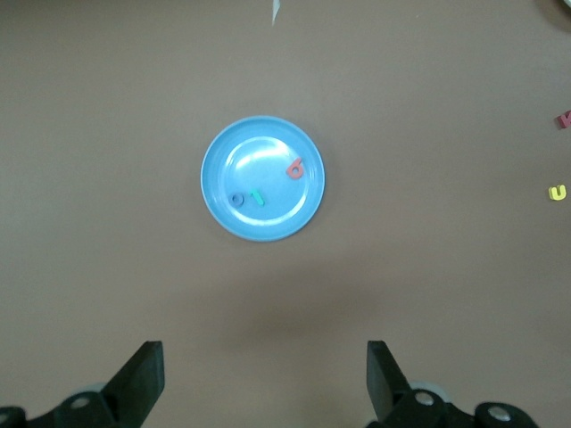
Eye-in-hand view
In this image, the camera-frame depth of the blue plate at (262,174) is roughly 571 mm.
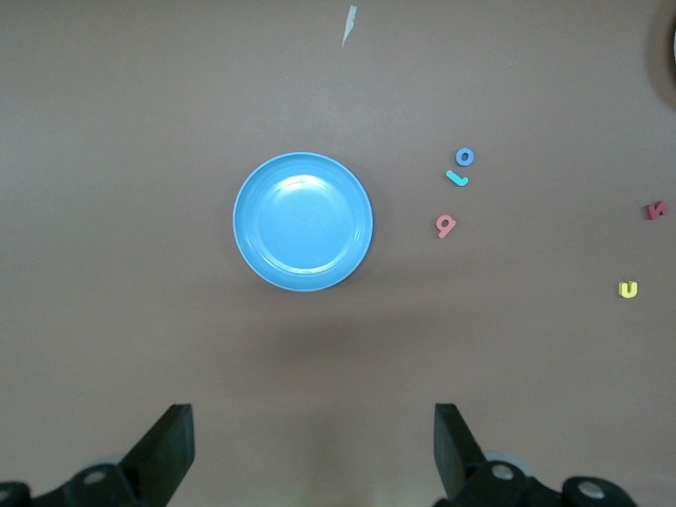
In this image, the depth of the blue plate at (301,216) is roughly 597 mm.
